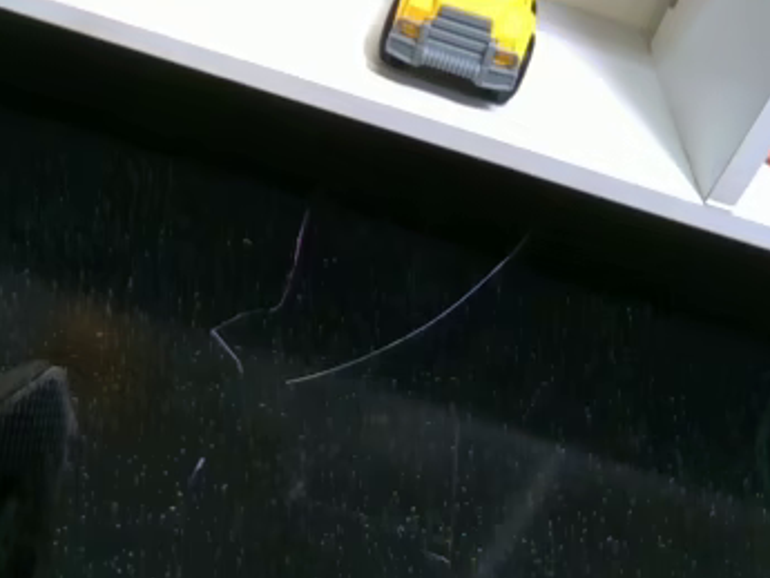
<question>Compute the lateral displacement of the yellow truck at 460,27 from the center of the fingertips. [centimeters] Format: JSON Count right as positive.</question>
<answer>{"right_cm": 2.1}</answer>
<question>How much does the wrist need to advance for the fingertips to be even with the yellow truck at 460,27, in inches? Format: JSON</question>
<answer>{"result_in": 8.8}</answer>
